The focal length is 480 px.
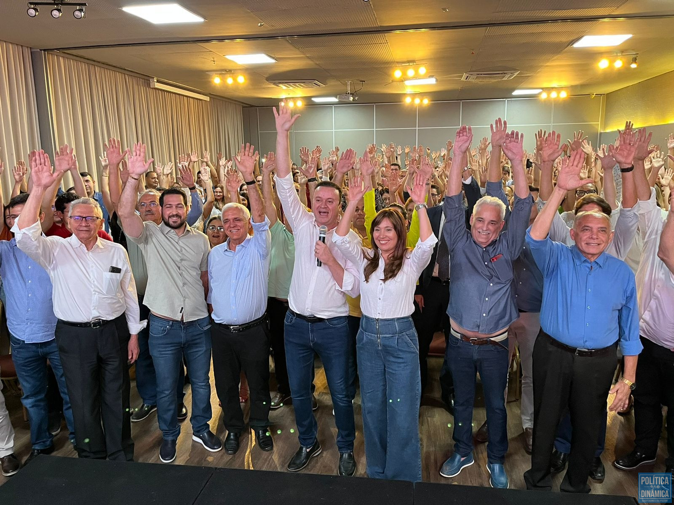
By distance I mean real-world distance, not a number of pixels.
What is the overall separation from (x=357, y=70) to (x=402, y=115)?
5541mm

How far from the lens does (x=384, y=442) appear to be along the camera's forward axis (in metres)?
2.74

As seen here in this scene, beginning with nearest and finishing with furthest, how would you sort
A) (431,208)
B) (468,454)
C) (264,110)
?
(468,454) → (431,208) → (264,110)

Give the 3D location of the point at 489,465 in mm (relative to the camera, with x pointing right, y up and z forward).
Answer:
(920, -1285, 2871)

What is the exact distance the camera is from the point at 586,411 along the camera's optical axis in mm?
2496

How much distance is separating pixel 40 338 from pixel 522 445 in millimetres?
3230

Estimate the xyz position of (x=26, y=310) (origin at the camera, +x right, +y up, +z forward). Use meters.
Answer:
(-1.95, -0.36, 2.99)

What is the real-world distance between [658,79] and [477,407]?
9772 millimetres

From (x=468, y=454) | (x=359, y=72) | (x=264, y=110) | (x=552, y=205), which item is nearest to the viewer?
(x=552, y=205)

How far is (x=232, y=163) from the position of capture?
414 inches

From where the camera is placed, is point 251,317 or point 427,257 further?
point 251,317

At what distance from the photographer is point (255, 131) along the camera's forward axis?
14742mm

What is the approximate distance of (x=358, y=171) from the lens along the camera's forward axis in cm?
516

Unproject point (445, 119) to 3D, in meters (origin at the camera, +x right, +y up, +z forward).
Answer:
(3.12, 3.84, 13.76)

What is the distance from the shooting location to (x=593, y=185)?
15.1 feet

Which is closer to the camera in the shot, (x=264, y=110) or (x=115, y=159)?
(x=115, y=159)

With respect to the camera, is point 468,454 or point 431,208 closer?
point 468,454

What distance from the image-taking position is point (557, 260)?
8.30ft

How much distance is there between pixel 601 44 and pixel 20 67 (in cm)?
821

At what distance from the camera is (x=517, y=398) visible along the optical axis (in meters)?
3.87

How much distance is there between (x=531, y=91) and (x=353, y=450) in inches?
450

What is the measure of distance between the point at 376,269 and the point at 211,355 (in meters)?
1.41

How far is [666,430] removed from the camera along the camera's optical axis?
3371mm
